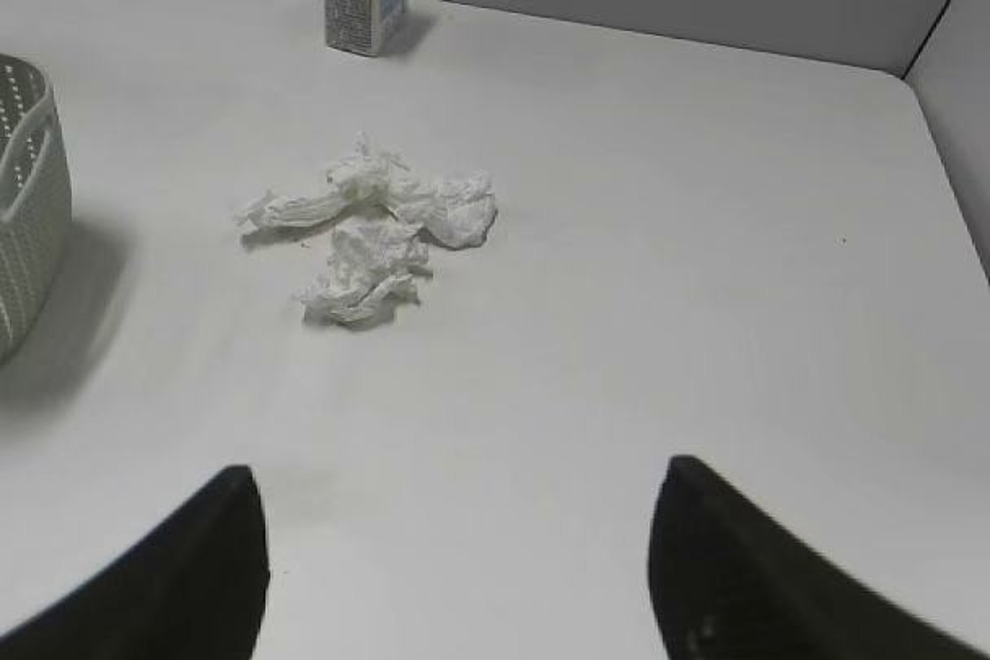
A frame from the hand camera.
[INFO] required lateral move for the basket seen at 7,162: Left.
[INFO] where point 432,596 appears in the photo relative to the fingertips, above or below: Below.
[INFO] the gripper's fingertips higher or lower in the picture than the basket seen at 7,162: Lower.
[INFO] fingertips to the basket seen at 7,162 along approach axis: 24 cm.
